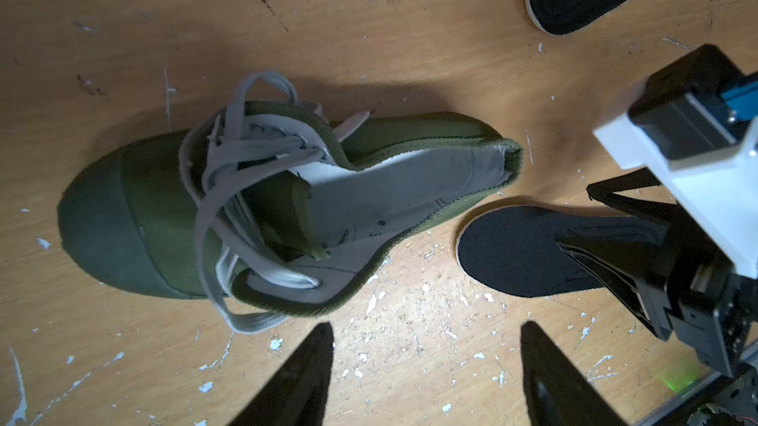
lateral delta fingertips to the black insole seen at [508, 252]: 0.081m to the right
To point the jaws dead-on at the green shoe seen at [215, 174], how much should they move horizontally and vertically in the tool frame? 0.089m to the left and 0.031m up
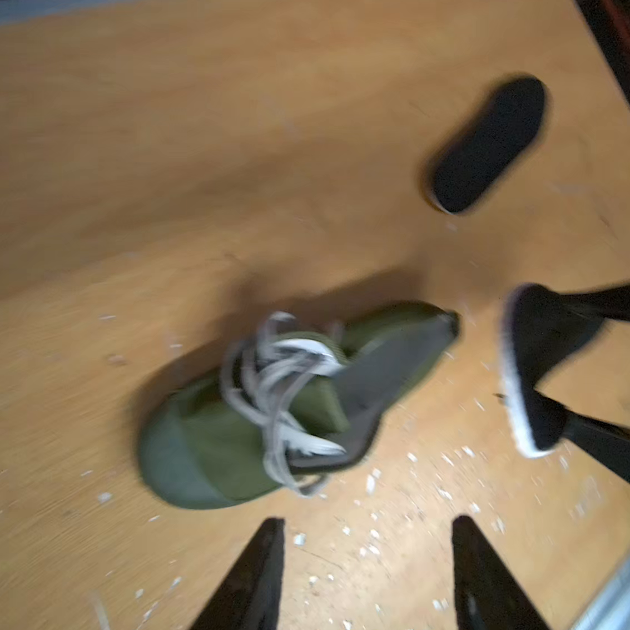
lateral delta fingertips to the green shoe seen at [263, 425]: 0.061m to the left
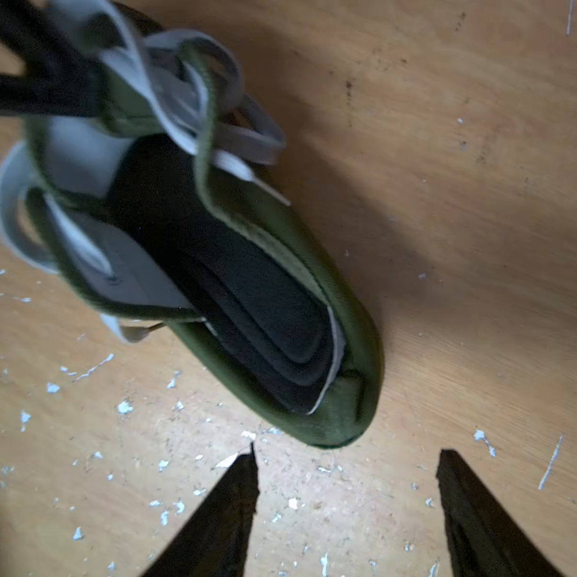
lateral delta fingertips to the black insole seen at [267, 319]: 0.041m to the left
